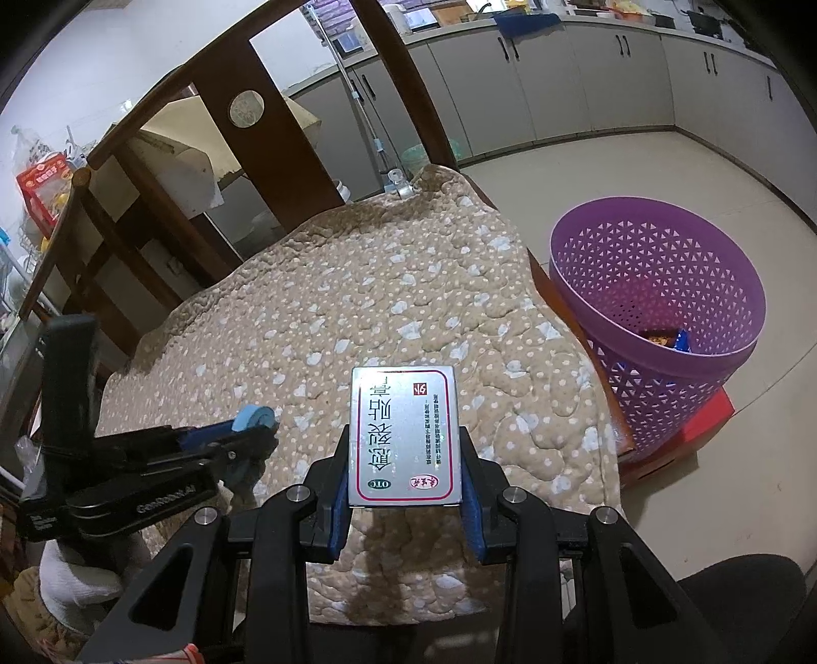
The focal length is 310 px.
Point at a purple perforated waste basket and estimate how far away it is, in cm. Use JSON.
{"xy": [659, 286], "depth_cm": 27.8}
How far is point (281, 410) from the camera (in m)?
0.22
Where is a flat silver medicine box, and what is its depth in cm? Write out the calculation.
Pixel: (404, 440)
Edge pixels: (349, 437), (458, 436)
Apparent size = sqrt((458 - 349)**2 + (437 - 436)**2) = 109 px
Real size ~ 3.4 cm
Depth = focal length * real size / apparent size = 310 * 3.4 / 109 = 9.7 cm
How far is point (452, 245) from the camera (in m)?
0.26
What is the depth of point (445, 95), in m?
1.11
